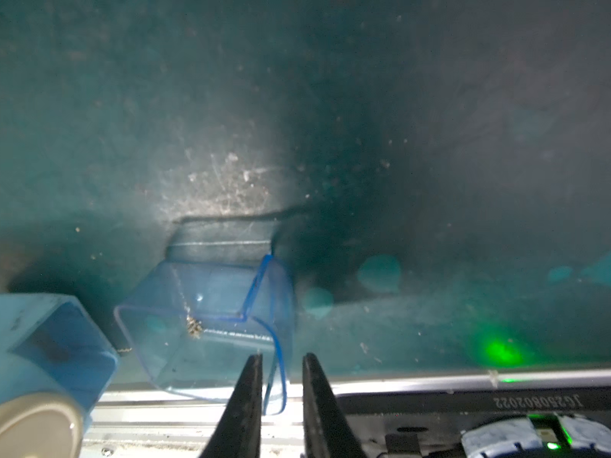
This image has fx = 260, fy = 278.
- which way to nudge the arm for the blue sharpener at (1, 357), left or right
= left
